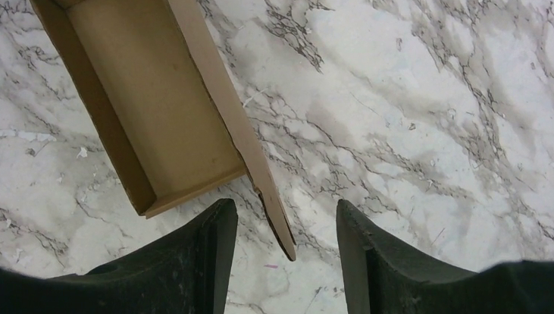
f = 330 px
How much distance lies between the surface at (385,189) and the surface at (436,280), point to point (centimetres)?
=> Somewhere around 25.9 cm.
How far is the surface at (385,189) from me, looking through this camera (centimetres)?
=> 30.6 cm or so.
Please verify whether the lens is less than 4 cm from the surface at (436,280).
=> no
